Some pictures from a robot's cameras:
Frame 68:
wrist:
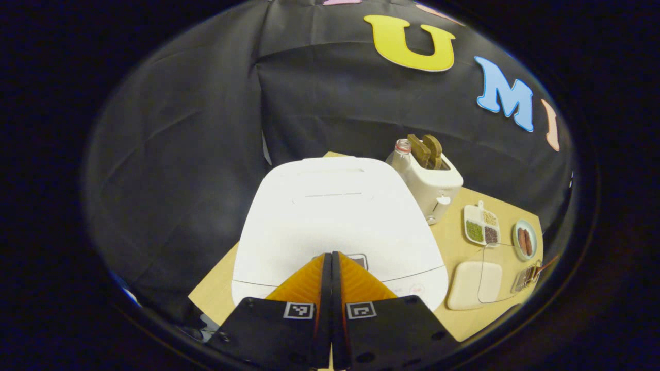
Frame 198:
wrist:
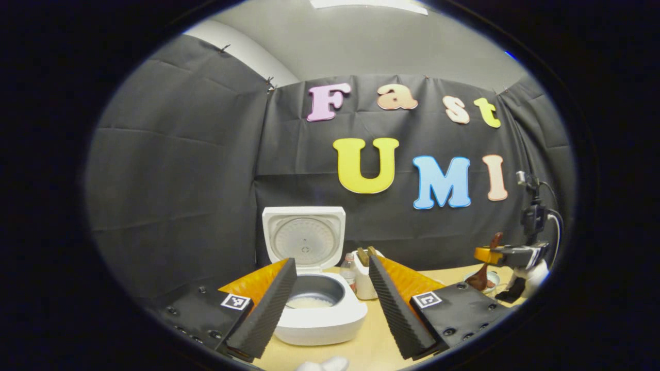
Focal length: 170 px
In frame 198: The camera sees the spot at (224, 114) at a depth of seventy-four centimetres.
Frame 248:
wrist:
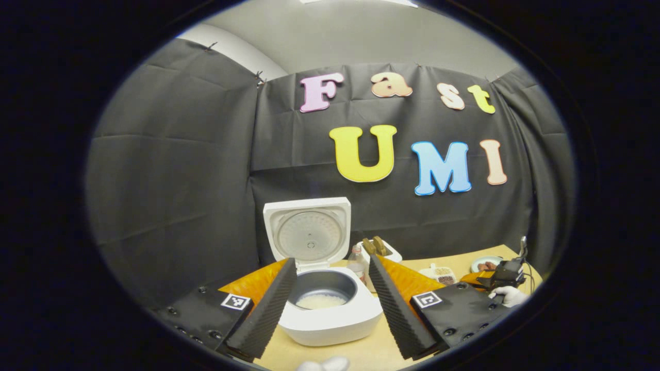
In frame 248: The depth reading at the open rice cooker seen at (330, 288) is fifty-two centimetres.
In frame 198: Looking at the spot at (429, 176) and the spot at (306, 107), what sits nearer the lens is the spot at (429, 176).
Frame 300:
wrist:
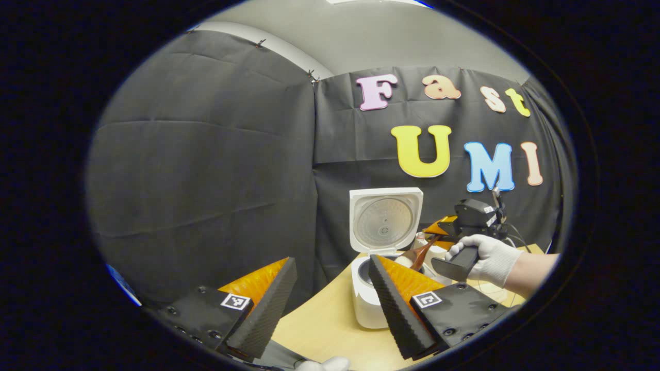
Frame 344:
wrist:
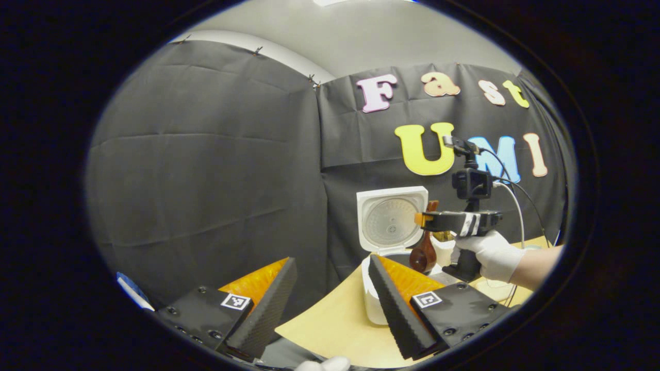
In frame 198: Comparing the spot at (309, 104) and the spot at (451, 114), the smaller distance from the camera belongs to the spot at (451, 114).
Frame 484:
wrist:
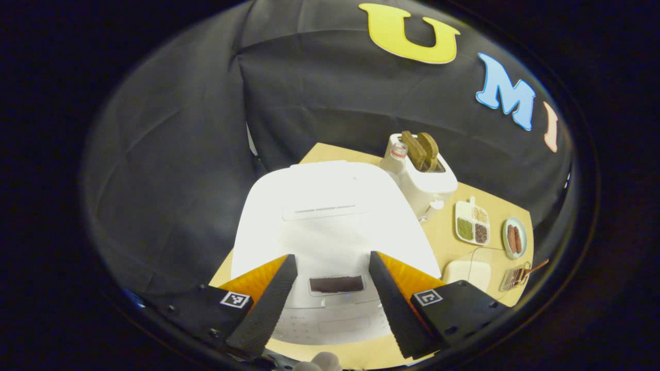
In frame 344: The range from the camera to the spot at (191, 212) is forty-five centimetres.
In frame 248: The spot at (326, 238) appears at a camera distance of fifty-three centimetres.
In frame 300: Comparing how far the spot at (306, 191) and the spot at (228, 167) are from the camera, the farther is the spot at (306, 191).
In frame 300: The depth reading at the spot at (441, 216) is eighty-one centimetres.
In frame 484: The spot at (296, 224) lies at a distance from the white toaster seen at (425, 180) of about twenty-nine centimetres.
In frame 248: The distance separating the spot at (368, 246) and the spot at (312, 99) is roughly one hundred three centimetres.
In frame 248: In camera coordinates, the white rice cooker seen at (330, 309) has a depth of thirty centimetres.
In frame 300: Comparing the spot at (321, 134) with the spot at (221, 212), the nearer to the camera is the spot at (221, 212).
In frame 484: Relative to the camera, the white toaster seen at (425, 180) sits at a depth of thirty-two centimetres.
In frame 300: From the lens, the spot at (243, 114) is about sixty-four centimetres away.
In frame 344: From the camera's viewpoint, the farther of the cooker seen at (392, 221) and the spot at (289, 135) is the spot at (289, 135).
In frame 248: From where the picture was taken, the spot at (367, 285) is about fifty-five centimetres away.
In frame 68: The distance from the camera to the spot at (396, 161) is thirty-seven centimetres.
